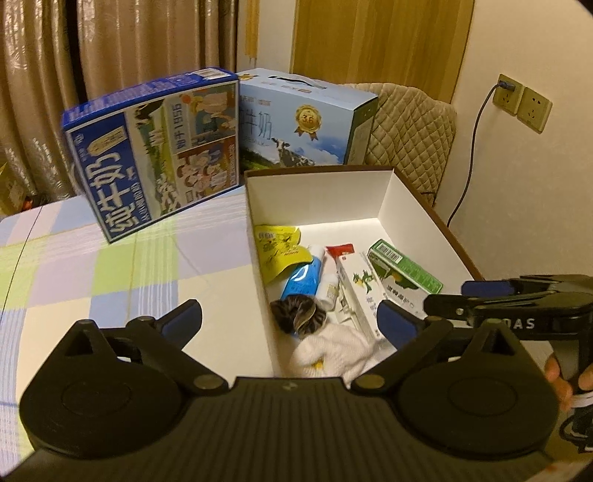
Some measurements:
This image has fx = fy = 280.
**Which is at less depth: the surface at (229,284) or the surface at (406,357)?**
surface at (406,357)

**Work out how far the counter located at (111,281) is from the camera's viewpoint. I need it in millimeters. Number only.**
358

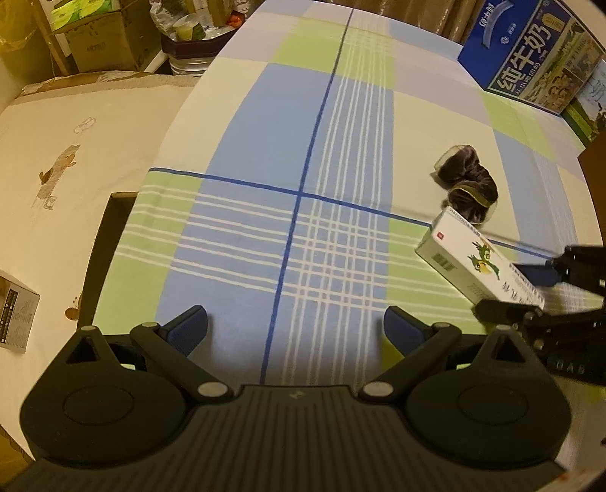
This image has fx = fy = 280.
**Which is at less depth: the surface at (346,333) or the checked cloth located at (303,151)?**
surface at (346,333)

**Work out how far the surface at (285,221) is from the camera's viewpoint. I need it in millimeters. Number only.**
199

